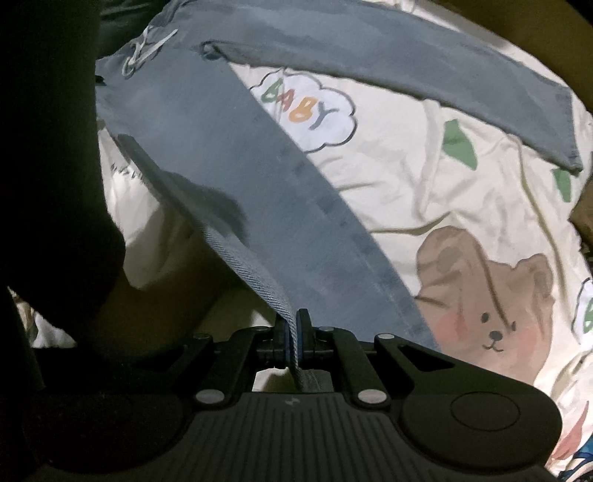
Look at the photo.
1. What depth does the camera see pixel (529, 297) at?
Around 23.0 centimetres.
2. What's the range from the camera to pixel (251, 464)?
Around 3.8 centimetres.
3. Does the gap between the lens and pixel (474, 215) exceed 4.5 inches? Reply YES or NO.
YES.
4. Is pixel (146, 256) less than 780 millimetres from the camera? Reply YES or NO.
YES.
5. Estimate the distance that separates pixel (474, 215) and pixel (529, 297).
Around 11.7 centimetres.
